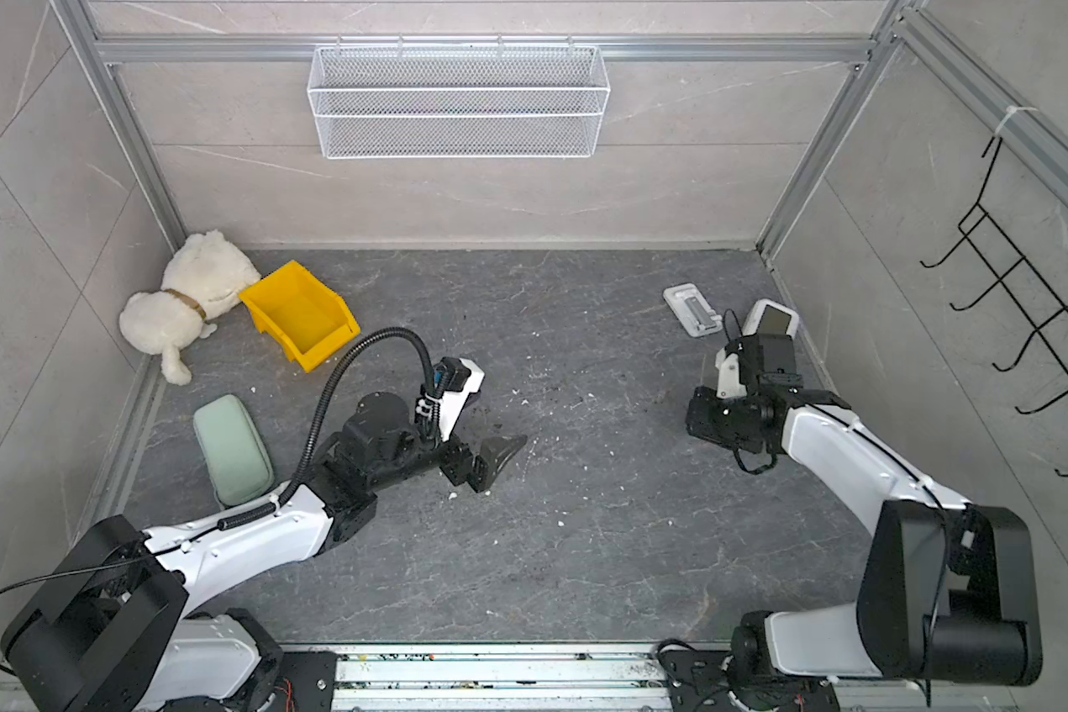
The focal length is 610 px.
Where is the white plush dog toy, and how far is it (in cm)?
(204, 274), 107.3 cm
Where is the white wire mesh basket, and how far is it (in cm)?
(373, 108), 90.5 cm
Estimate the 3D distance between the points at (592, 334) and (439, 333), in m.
0.277
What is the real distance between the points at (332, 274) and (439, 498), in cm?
49.7
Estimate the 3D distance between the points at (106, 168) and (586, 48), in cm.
77.6
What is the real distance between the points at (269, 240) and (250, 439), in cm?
47.3
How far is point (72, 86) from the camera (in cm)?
91.5
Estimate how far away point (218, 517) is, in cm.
52.8
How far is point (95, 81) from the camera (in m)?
0.953
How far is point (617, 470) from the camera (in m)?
0.938
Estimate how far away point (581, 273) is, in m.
1.201
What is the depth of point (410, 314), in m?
1.129
